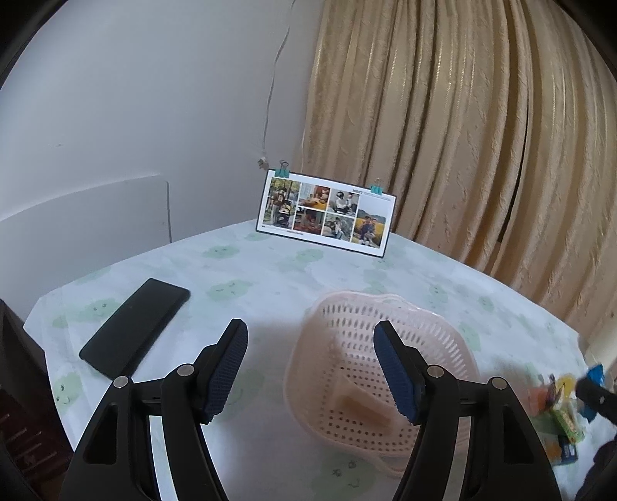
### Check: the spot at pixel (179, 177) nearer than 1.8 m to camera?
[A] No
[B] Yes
[B]

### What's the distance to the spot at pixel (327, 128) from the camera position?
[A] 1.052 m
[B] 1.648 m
[A]

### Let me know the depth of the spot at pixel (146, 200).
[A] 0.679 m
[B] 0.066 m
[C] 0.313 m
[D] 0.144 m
[A]

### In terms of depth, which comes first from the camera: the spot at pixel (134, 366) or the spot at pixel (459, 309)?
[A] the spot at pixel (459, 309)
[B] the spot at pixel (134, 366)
[B]

